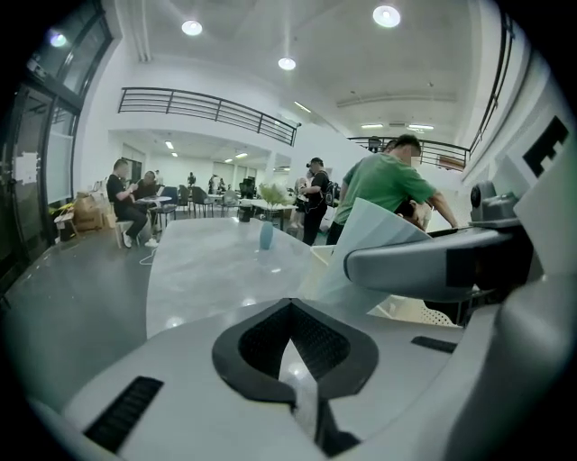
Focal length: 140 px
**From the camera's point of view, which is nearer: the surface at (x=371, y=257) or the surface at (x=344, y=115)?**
The surface at (x=371, y=257).

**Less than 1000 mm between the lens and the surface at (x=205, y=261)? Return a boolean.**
True

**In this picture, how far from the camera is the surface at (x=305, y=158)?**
4094 mm.

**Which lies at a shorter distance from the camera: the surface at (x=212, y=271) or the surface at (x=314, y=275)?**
The surface at (x=314, y=275).

